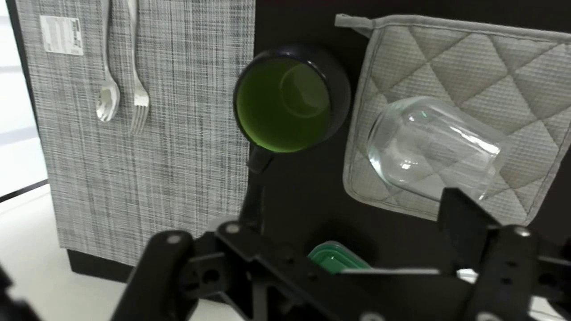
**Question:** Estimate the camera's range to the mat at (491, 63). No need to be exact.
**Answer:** approximately 12 inches

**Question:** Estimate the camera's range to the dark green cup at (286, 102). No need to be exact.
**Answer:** approximately 13 inches

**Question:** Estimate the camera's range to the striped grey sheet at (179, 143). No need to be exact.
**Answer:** approximately 17 inches

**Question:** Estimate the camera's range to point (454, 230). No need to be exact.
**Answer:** approximately 6 inches

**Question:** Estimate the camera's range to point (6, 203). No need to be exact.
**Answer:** approximately 31 inches

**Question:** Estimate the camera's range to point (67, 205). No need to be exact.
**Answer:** approximately 21 inches

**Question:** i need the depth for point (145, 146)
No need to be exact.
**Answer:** approximately 18 inches

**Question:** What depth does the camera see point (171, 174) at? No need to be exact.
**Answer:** approximately 18 inches

